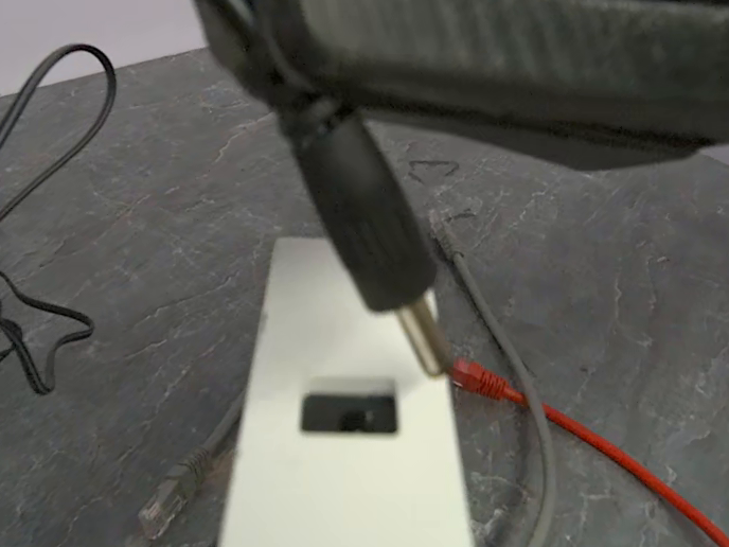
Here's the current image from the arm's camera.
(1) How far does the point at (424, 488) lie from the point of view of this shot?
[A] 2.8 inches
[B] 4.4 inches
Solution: [A]
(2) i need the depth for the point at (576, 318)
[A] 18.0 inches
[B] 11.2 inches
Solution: [A]
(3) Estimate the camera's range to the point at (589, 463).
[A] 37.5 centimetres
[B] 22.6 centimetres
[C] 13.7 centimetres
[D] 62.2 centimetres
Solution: [A]
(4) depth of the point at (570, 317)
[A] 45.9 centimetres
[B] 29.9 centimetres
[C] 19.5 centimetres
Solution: [A]
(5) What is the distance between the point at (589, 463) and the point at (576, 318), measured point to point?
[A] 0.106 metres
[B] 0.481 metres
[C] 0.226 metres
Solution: [A]
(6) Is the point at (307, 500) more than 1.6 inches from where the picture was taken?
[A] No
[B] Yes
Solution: [B]
